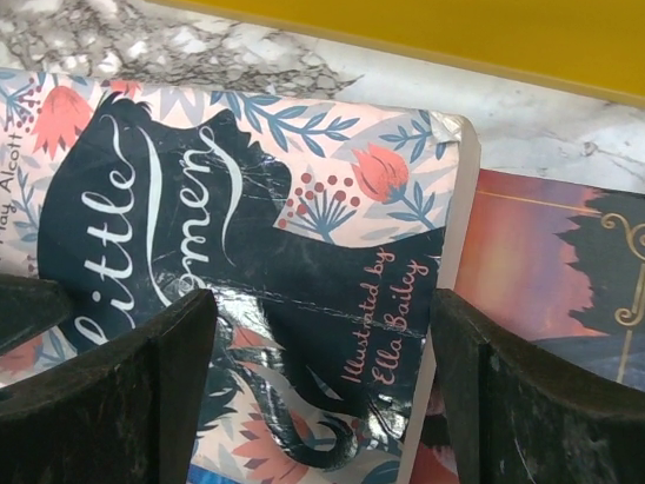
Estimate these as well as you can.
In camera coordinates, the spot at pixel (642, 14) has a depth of 24.0cm.
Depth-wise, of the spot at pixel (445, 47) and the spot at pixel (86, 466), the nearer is the spot at pixel (86, 466).
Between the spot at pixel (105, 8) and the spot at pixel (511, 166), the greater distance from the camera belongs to the spot at pixel (105, 8).
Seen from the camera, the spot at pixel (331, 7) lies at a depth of 29.8cm.
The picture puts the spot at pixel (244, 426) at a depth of 17.7cm.
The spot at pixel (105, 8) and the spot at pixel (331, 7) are 18.1cm apart.
